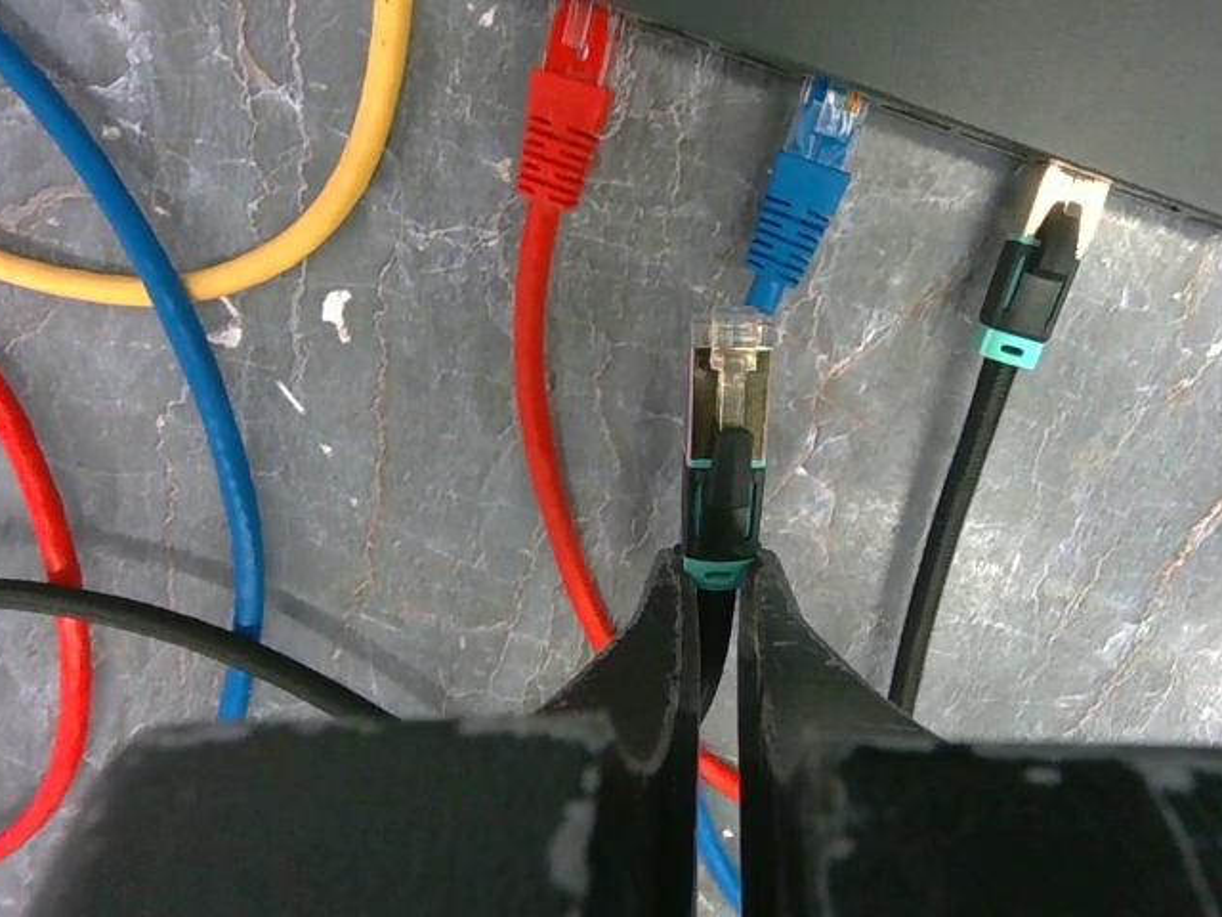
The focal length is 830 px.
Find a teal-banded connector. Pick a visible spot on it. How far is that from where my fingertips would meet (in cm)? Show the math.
Where the fingertips would meet: at (723, 564), depth ≈ 14.9 cm
Teal-banded connector: at (730, 371), depth ≈ 11.6 cm
Forward = object depth - fingertip depth = 11.6 - 14.9 = -3.3 cm
Right of the fingertips ≈ 0.1 cm
Down from the fingertips ≈ -3.1 cm
Total distance = sqrt(forward^2 + right^2 + down^2) = sqrt((-3.3)^2 + 0.1^2 + (-3.1)^2) = 4.5 cm
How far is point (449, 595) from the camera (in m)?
0.191
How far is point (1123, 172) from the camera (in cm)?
13.4
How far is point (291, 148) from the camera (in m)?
0.158
